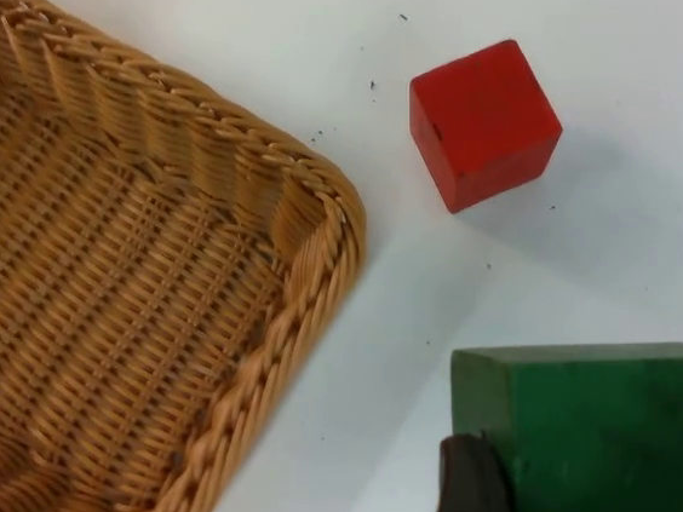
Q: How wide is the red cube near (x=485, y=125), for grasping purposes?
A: 6.3 cm
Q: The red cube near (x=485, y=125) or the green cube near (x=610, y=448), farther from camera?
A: the red cube
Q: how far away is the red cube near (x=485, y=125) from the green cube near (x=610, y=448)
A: 22.6 cm
